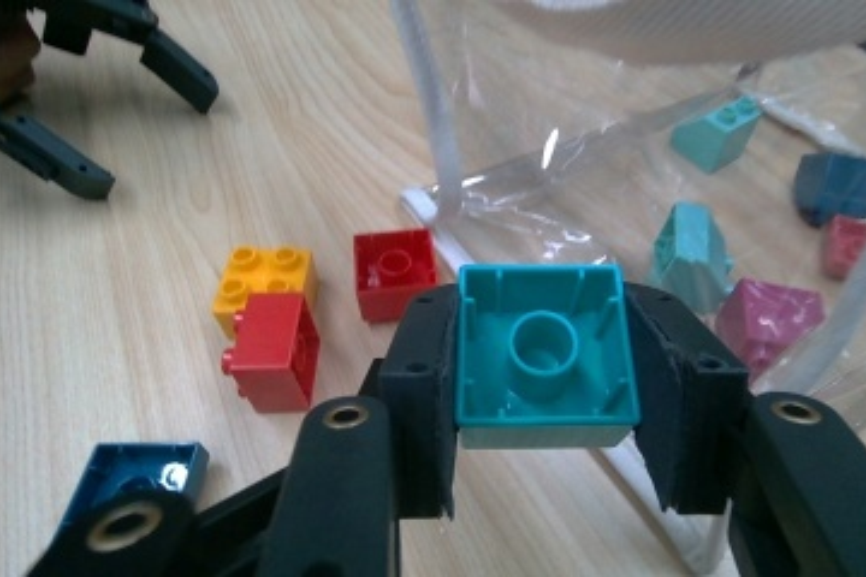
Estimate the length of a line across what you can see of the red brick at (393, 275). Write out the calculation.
Actual size ~ 3.1 cm
Edge pixels: (358, 279), (437, 272)
Size in the image = sqrt((437 - 358)**2 + (279 - 272)**2) = 79 px
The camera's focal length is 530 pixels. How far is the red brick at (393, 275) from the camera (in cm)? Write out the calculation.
Distance = focal length * actual size / size in the image = 530 * 3.1 / 79 = 20.8 cm
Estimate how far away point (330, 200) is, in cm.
25.8
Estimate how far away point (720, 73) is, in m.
0.362
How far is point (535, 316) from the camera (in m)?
0.091
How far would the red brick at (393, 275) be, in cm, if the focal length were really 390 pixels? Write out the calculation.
Distance = focal length * actual size / size in the image = 390 * 3.1 / 79 = 15.3 cm
